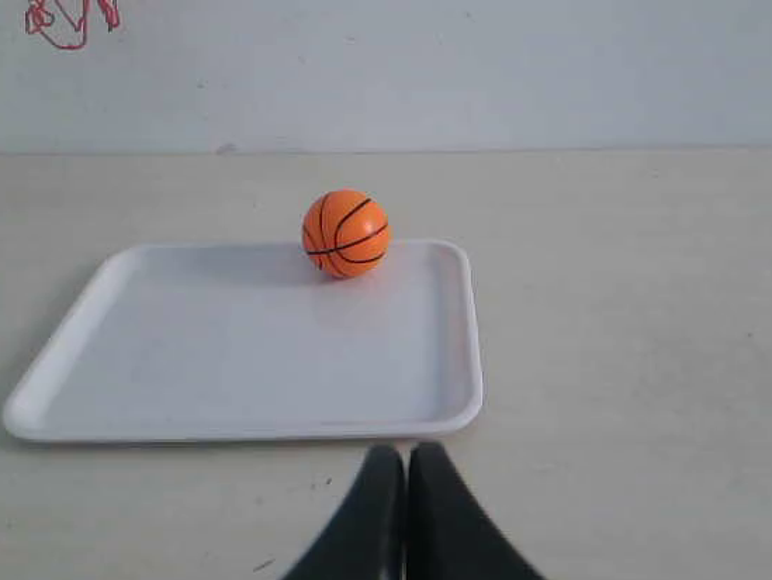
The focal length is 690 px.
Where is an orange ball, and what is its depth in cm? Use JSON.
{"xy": [345, 232], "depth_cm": 44.7}
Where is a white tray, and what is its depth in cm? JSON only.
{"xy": [241, 368], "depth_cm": 41.1}
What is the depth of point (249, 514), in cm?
32.5
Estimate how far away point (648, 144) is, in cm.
65.6
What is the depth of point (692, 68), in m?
0.61
